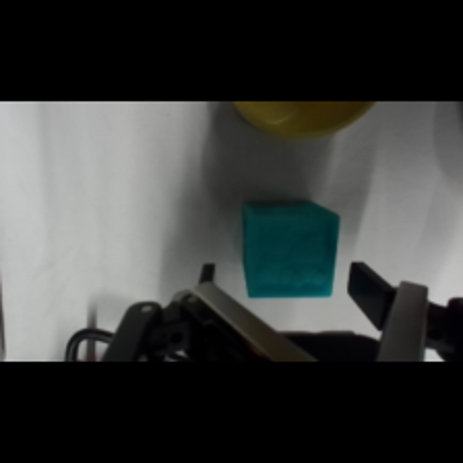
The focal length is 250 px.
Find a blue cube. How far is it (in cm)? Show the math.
Position in the image: (290, 249)
Opposite edges: (244, 250), (335, 250)
Apparent span = 335 - 244 = 91 px
Actual span ≈ 5.7 cm
Depth = focal length * actual span / apparent span = 250 * 5.7 / 91 = 15.7 cm
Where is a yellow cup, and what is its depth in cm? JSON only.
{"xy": [292, 118], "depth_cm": 17.9}
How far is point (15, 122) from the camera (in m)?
0.18
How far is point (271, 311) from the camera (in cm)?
22.8
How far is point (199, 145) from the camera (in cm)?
18.6
